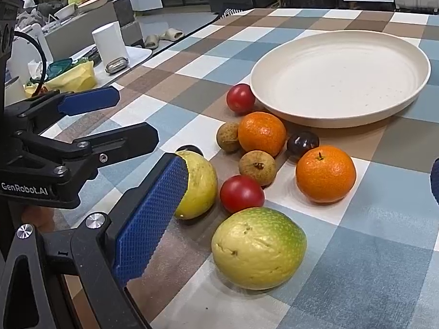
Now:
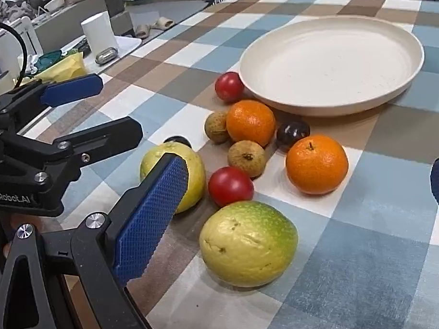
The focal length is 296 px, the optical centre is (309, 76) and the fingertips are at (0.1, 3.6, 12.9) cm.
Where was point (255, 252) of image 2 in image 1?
[265, 255]
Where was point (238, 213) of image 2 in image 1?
[250, 218]
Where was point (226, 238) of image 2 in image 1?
[238, 242]
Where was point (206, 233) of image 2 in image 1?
[218, 237]
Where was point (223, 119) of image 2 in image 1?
[235, 130]
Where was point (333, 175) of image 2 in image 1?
[341, 184]
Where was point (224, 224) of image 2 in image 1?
[236, 228]
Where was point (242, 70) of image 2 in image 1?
[253, 83]
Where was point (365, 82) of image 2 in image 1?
[372, 94]
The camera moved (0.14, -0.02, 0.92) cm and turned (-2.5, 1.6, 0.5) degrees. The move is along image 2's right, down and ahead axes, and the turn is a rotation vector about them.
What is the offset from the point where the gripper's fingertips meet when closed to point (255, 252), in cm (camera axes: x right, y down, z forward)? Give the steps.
Match in image 1: (265, 255)
Lens distortion: too large to triangulate
Estimated depth ≈ 13.1 cm
Right of the camera ≈ -2.8 cm
Down from the camera ≈ 9.1 cm
Offset = (right, down, depth) - fingertips = (-2.8, 9.1, 13.1) - (0.1, 3.6, 12.9) = (-2.9, 5.5, 0.2) cm
Between the fingers? no
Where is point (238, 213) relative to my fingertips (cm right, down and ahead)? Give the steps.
Match in image 1: (250, 218)
Lens distortion: too large to triangulate
Estimated depth ≈ 14.4 cm
Right of the camera ≈ -3.8 cm
Down from the camera ≈ 7.4 cm
Offset = (right, down, depth) - fingertips = (-3.8, 7.4, 14.4) - (0.1, 3.6, 12.9) = (-3.9, 3.8, 1.5) cm
Between the fingers? no
